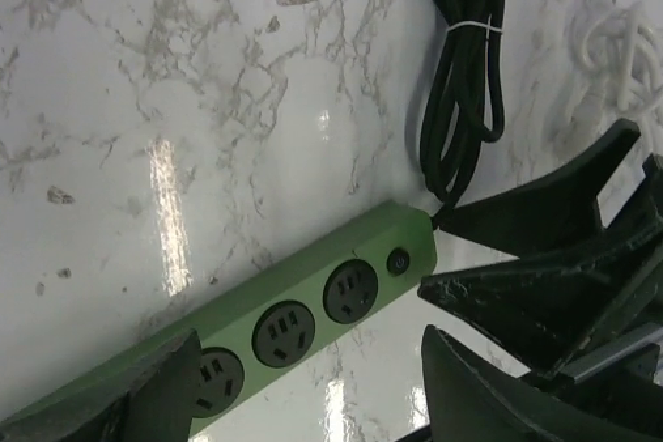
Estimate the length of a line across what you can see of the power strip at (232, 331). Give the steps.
Real size ~ 5.3 cm
Edges: (214, 299), (265, 387)
Size in pixels = sqrt((265 - 214)**2 + (387 - 299)**2) = 102 px
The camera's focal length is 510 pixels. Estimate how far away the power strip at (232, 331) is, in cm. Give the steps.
Distance from the camera = focal length * real size / size in pixels = 510 * 5.3 / 102 = 26.5 cm
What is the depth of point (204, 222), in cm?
25.4
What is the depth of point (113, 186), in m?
0.225
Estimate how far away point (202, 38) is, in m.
0.229
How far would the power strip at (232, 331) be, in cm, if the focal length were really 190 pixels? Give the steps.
Distance from the camera = focal length * real size / size in pixels = 190 * 5.3 / 102 = 9.9 cm
